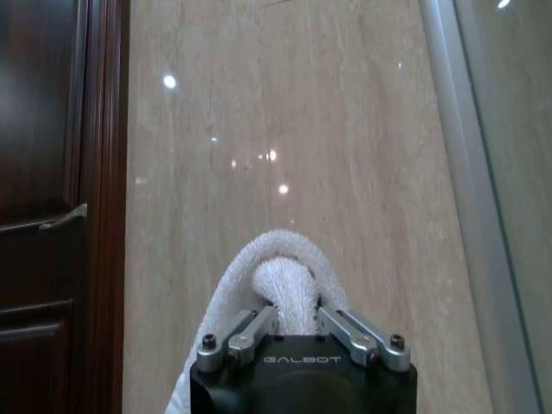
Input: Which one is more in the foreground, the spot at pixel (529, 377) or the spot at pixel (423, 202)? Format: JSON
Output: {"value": "spot at pixel (529, 377)"}
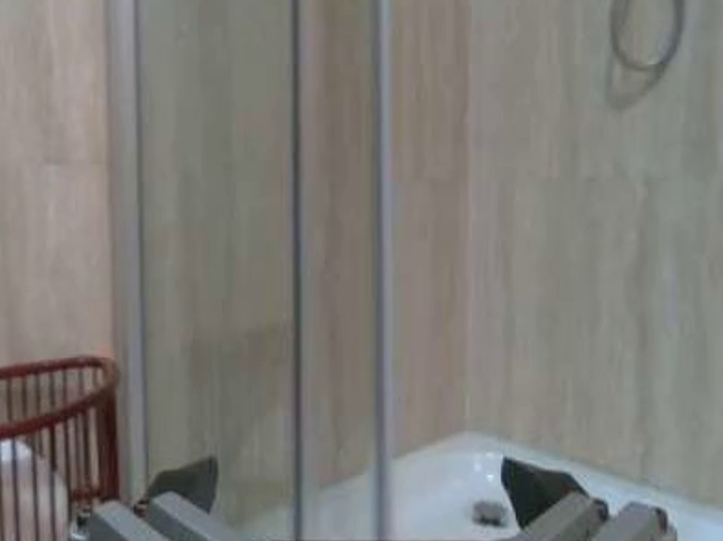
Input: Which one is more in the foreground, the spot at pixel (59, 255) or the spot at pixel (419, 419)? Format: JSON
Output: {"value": "spot at pixel (59, 255)"}
